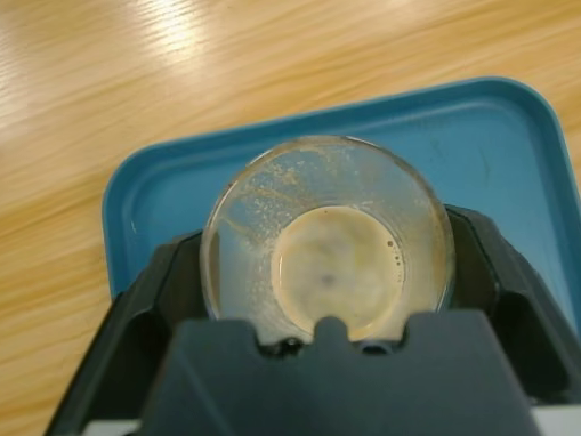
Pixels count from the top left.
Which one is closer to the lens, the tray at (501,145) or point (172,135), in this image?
The tray at (501,145), by the look of it.
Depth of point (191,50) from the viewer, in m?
That's 0.22 m.
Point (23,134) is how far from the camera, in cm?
The camera is 23 cm from point (23,134).
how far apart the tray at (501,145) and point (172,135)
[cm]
Approximately 18 cm.
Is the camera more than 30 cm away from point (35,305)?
no
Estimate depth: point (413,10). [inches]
I'd say 8 in.
